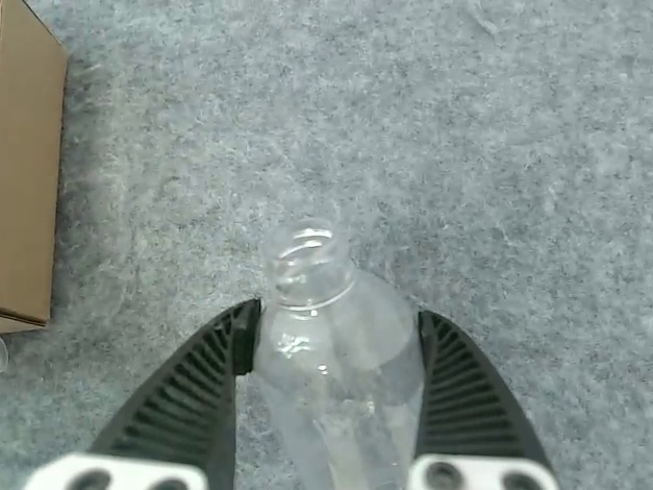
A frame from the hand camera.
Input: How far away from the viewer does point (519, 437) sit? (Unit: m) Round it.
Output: 0.08 m or so.
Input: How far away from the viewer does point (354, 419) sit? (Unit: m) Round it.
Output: 0.13 m or so.
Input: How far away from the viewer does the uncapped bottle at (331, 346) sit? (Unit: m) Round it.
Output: 0.13 m or so.
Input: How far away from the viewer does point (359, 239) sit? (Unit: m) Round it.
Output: 0.22 m or so.
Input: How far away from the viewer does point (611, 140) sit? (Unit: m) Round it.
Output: 0.22 m or so.
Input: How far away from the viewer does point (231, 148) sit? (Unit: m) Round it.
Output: 0.24 m or so.
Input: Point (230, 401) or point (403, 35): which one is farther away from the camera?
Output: Point (403, 35), I'd say.
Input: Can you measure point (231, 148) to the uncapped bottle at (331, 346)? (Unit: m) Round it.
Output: Looks like 0.14 m.
